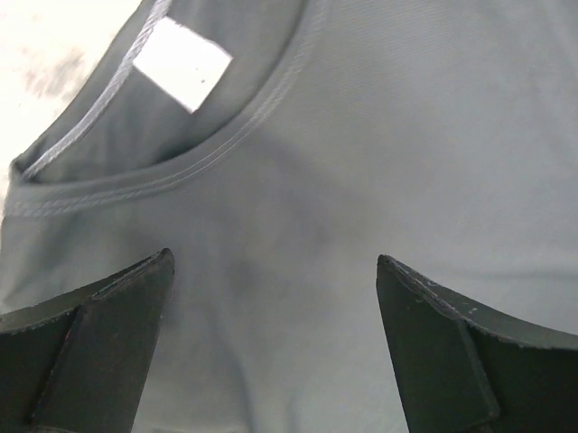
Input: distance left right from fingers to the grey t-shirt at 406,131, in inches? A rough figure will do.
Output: 3 inches to the right
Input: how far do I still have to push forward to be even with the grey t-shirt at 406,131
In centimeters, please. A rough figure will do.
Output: 9 centimeters
